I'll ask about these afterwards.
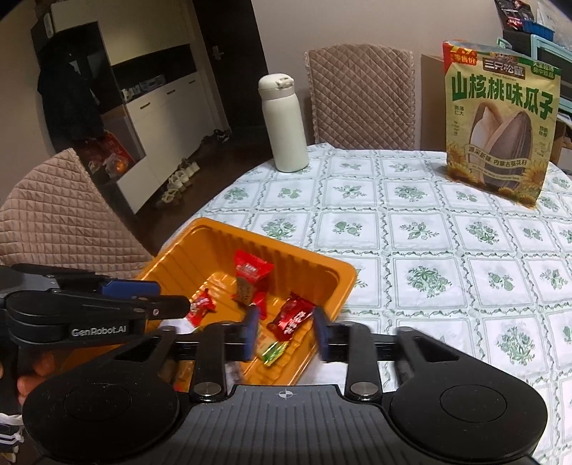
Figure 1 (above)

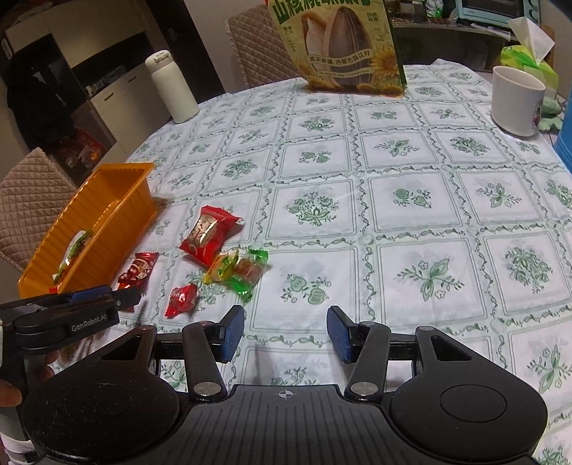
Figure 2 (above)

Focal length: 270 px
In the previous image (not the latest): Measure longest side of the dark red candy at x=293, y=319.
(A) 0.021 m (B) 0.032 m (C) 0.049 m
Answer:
(C)
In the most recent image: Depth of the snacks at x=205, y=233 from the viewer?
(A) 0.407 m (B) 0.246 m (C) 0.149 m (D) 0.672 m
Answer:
(B)
